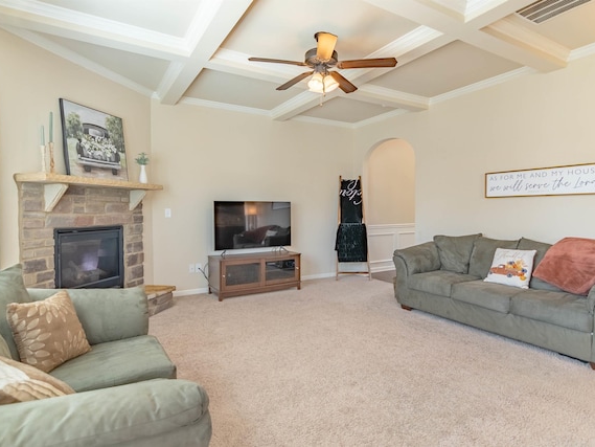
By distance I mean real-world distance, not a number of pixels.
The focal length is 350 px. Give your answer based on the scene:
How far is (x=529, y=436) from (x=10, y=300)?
2.67 m

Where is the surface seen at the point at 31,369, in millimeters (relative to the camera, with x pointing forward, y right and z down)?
(1118, -854, 467)

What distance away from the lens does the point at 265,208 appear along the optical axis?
16.4 ft

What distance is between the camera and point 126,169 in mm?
3966

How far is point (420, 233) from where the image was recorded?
5.04 meters

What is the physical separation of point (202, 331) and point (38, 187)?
1.92m

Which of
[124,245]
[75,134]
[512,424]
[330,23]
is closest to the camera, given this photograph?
[512,424]

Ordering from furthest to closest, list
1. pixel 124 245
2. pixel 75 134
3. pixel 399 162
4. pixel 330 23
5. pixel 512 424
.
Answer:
pixel 399 162 > pixel 124 245 > pixel 75 134 > pixel 330 23 > pixel 512 424

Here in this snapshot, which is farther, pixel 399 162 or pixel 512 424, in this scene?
pixel 399 162

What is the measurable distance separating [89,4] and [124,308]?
2211 millimetres

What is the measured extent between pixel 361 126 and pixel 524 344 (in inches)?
160

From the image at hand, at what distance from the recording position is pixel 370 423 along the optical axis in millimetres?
1900

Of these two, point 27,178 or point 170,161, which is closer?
point 27,178

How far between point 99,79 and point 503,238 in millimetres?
4808

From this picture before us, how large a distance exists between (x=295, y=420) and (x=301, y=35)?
2874 millimetres

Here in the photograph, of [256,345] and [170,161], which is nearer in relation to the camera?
[256,345]

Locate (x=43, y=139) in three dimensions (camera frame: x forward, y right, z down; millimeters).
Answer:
(3010, -2198, -724)

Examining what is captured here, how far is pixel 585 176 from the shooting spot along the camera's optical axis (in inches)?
134

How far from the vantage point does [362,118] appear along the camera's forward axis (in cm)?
568

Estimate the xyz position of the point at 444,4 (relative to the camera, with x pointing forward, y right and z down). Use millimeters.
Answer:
(2458, 1036, -1536)

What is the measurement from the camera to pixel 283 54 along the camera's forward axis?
3.34 metres

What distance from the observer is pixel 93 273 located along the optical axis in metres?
3.65

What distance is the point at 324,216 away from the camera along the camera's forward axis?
5.87 metres
